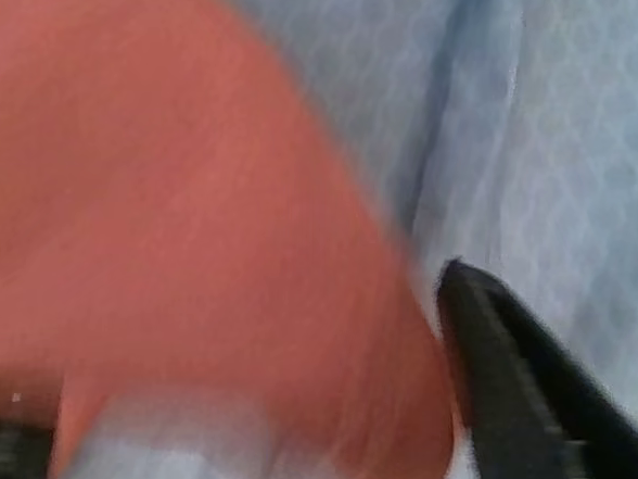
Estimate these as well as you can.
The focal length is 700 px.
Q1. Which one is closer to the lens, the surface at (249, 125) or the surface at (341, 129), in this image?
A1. the surface at (249, 125)

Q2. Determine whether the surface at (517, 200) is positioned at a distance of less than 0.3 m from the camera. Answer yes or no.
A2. yes

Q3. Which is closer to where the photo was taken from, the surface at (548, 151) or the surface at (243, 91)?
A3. the surface at (243, 91)

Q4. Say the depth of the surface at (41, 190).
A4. 0.130 m

